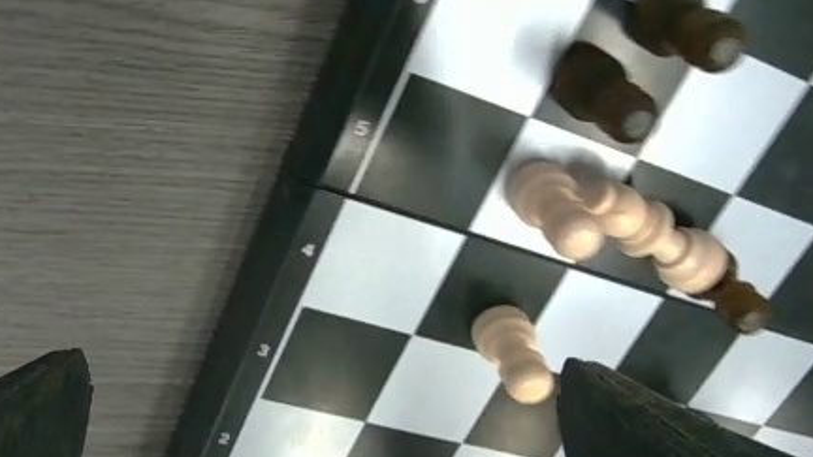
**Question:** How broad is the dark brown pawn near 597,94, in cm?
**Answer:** 1.3 cm.

